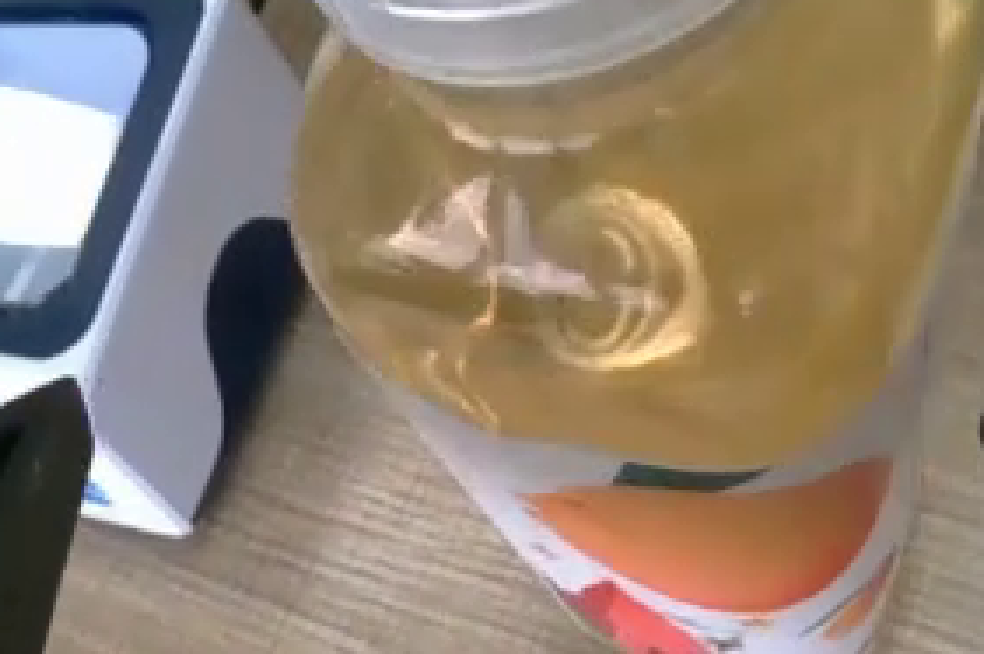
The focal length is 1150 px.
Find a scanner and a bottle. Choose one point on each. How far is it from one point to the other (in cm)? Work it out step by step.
Scanner: at (26, 194), depth ≈ 24.3 cm
Bottle: at (639, 229), depth ≈ 8.9 cm
Difference across the image ≈ 11.1 cm
Depth difference = 24.3 - 8.9 = 15.4 cm
Distance = √(difference across the image² + depth difference²) = √(11.1² + 15.4²) = 19.0 cm
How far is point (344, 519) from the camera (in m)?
0.255
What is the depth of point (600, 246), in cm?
9.1
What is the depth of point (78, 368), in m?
0.221
